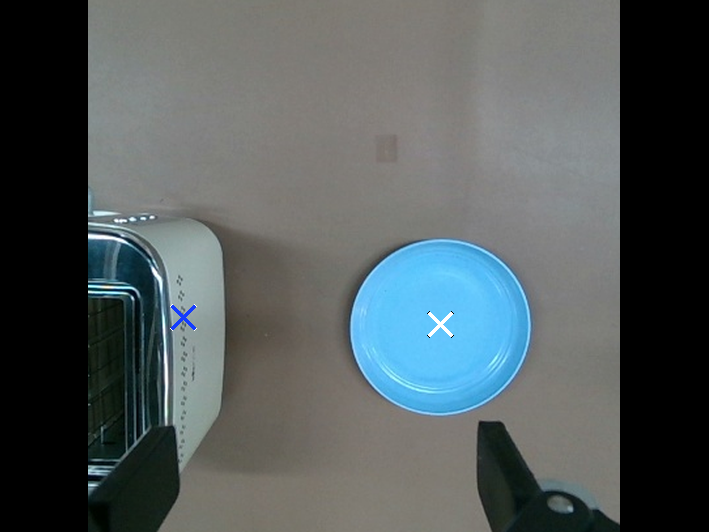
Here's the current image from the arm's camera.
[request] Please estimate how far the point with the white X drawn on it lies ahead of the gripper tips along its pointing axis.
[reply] About 0.41 metres.
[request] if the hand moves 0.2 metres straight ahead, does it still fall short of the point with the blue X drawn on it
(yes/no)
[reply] Yes.
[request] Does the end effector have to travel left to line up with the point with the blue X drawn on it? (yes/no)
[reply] Yes.
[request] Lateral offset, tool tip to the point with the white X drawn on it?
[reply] Right 0.10 metres.
